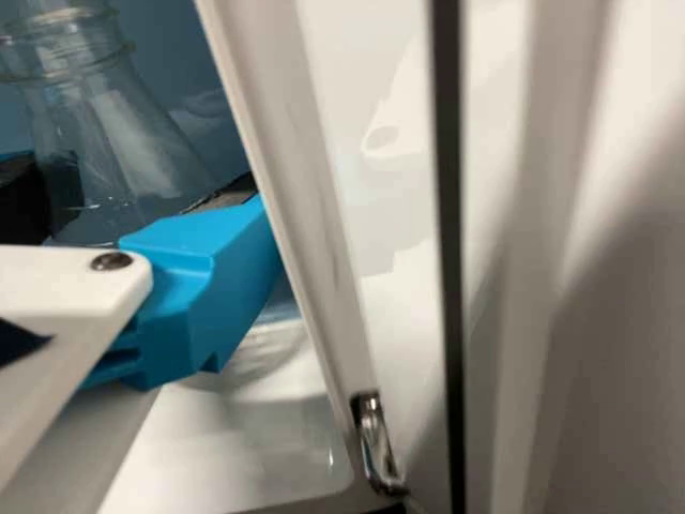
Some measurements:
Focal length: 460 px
(1) Need to know the nearer one: the spot at pixel (236, 105) or the spot at pixel (158, 89).
Solution: The spot at pixel (236, 105).
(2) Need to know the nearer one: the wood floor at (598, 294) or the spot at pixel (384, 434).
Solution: This image doesn't seem to have a wood floor in it.
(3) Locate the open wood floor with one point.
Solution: I'd need a view that shows the open wood floor, and this one doesn't.
